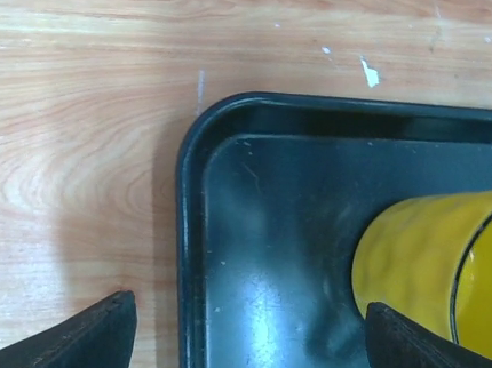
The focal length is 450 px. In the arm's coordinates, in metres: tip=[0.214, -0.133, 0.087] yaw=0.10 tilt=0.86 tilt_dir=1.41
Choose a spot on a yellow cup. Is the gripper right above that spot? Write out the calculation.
Yellow cup: pixel (443, 258)
Going straight down, the gripper lands at: (206, 281)
Offset right in the picture: about 0.078 m
Offset up in the picture: about 0.016 m
Picture right, in the arm's axes = (cos(yaw), sin(yaw)) = (cos(0.10), sin(0.10)) = (0.995, 0.100)
Picture up, in the arm's axes = (-sin(yaw), cos(yaw)) = (-0.100, 0.995)
Move = offset right * picture right + offset up * picture up = 0.078 * (0.995, 0.100) + 0.016 * (-0.100, 0.995) = (0.076, 0.024) m
Goal = tip + move = (0.214, -0.133) + (0.076, 0.024) = (0.290, -0.109) m
Distance to move = sqrt(0.076^2 + 0.024^2) = 0.080 m
Lined up (within 0.02 m)? 0.080 >= 0.02, so no
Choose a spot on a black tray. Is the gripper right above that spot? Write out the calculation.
Black tray: pixel (285, 176)
Going straight down, the gripper lands at: (206, 281)
Offset right in the picture: about 0.040 m
Offset up in the picture: about 0.053 m
Picture right, in the arm's axes = (cos(yaw), sin(yaw)) = (cos(0.10), sin(0.10)) = (0.995, 0.100)
Picture up, in the arm's axes = (-sin(yaw), cos(yaw)) = (-0.100, 0.995)
Move = offset right * picture right + offset up * picture up = 0.040 * (0.995, 0.100) + 0.053 * (-0.100, 0.995) = (0.035, 0.057) m
Goal = tip + move = (0.214, -0.133) + (0.035, 0.057) = (0.249, -0.076) m
Distance to move = sqrt(0.035^2 + 0.057^2) = 0.067 m
Lined up (within 0.02 m)? 0.067 >= 0.02, so no
